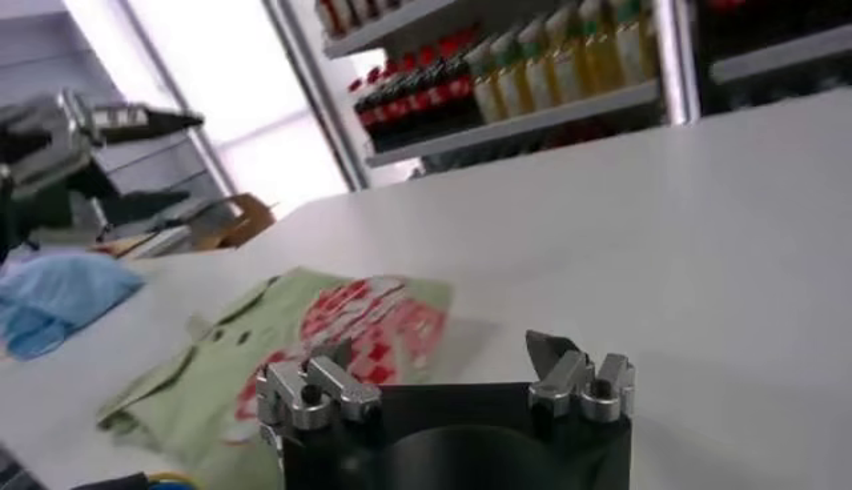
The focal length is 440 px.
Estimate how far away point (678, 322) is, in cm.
27.8
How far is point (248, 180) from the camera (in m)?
2.98
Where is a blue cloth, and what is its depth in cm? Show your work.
Location: (63, 288)
Edges: (36, 260), (83, 327)
Size in pixels = sqrt((83 - 36)^2 + (327 - 260)^2) = 82 px
Actual size: about 14.8 cm
Depth = focal length * actual size / size in pixels = 440 * 14.8 / 82 = 79.4 cm
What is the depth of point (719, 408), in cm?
22.2
